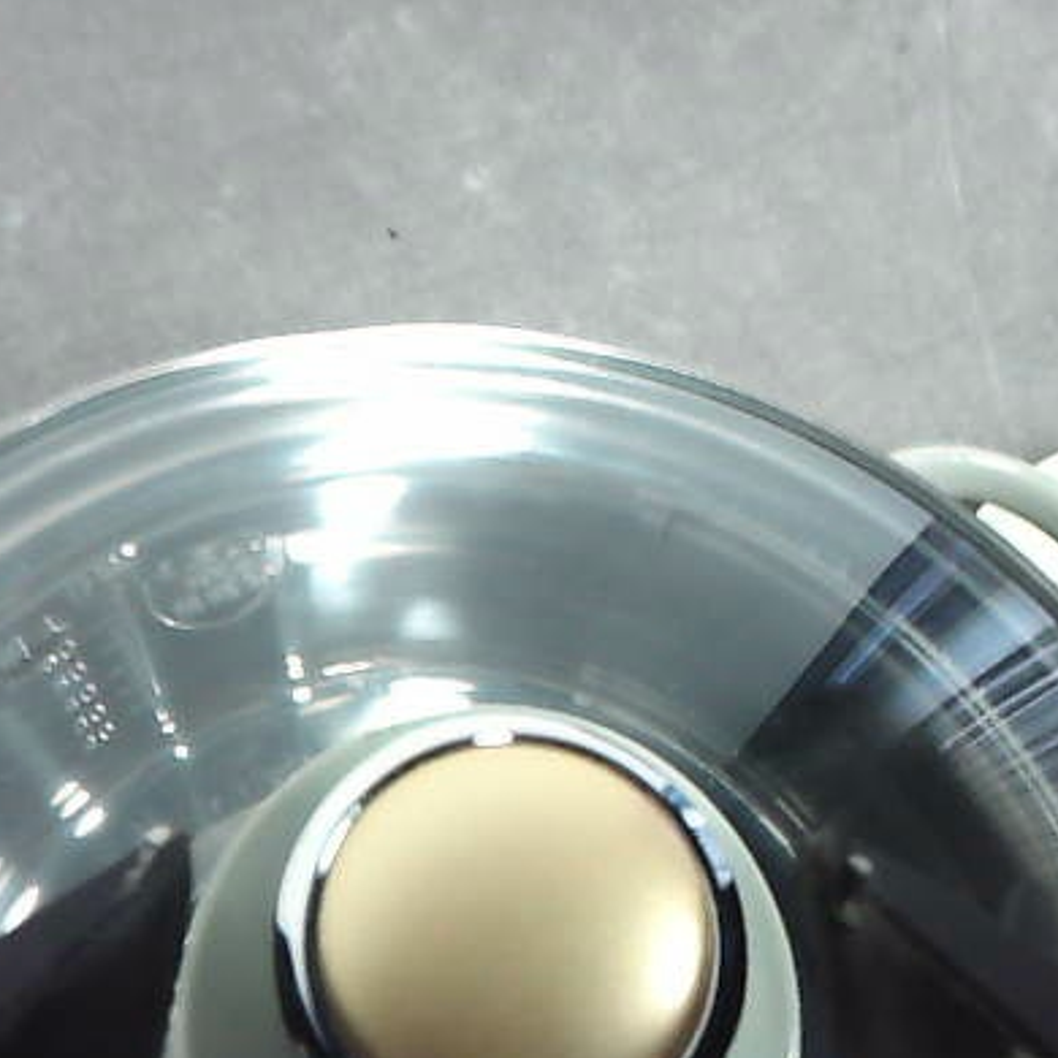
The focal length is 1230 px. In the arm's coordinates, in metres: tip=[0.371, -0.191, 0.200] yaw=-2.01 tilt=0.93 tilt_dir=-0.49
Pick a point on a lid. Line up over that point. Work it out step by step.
Lid: at (256, 562)
Going straight down, the gripper lands at: (496, 869)
Error right in the picture ≈ -0.041 m
Error up in the picture ≈ 0.085 m
Picture right, in the arm's axes = (cos(yaw), sin(yaw)) = (cos(-2.01), sin(-2.01)) = (-0.425, -0.905)
Picture up, in the arm's axes = (-sin(yaw), cos(yaw)) = (0.905, -0.425)
Move = error right × picture right + error up × picture up = -0.041 × (-0.425, -0.905) + 0.085 × (0.905, -0.425) = (0.094, 0.001) m
Target = tip + move = (0.371, -0.191) + (0.094, 0.001) = (0.465, -0.190) m
Length of the move = √(0.094² + 0.001²) = 0.094 m
Lined up already (within 0.02 m)? 0.094 ≥ 0.02, so no
